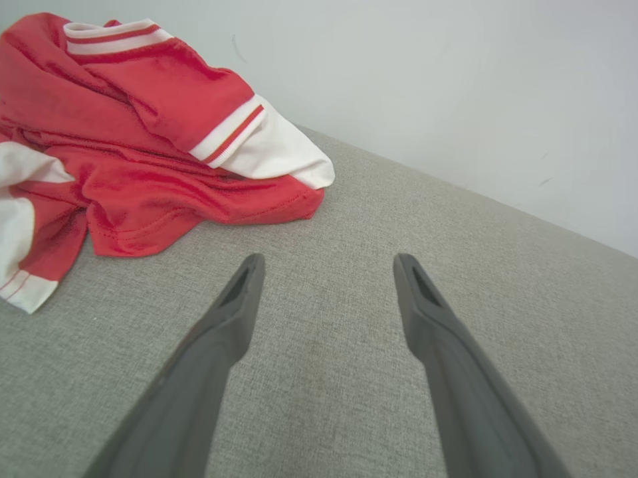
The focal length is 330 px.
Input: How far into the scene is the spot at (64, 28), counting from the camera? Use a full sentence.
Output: The spot at (64, 28) sits 7.6 inches from the camera.
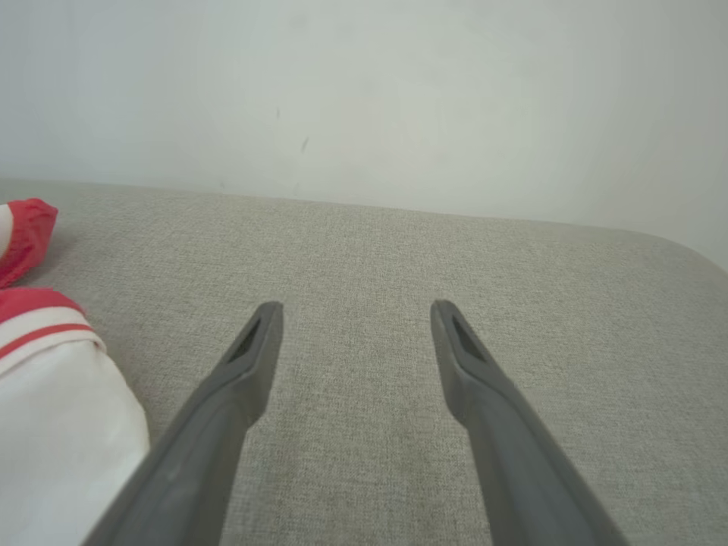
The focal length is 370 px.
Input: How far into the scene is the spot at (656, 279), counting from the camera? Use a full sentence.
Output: The spot at (656, 279) sits 11.5 inches from the camera.
